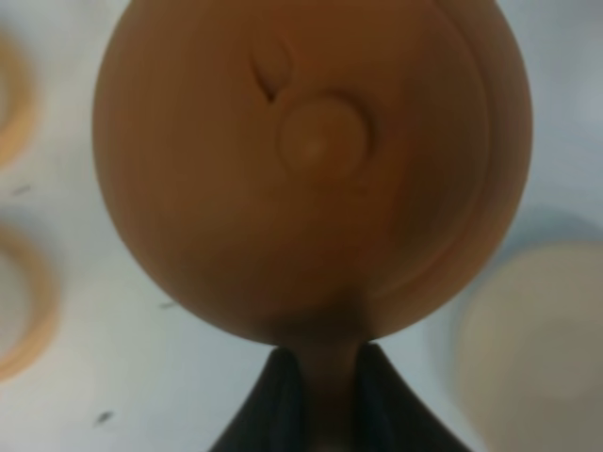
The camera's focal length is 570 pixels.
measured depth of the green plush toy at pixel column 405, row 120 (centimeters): Not in view
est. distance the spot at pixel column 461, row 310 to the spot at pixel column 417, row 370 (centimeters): 3.5
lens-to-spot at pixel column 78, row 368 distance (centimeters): 26.6
